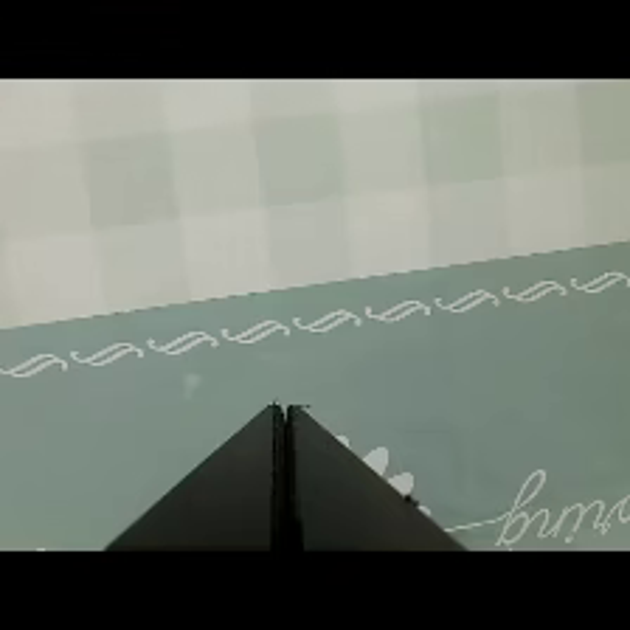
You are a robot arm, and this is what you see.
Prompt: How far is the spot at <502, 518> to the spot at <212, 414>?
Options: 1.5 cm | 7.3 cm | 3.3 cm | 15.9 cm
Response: 15.9 cm

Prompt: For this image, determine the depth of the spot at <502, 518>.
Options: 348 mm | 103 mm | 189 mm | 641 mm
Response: 348 mm

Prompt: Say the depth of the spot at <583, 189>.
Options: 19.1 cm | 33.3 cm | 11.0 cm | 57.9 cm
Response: 33.3 cm

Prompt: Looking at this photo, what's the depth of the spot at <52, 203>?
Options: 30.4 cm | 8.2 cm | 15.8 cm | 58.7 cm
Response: 30.4 cm

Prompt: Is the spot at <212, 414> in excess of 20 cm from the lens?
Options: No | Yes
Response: Yes

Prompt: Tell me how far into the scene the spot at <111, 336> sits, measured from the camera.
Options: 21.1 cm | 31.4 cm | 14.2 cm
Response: 31.4 cm

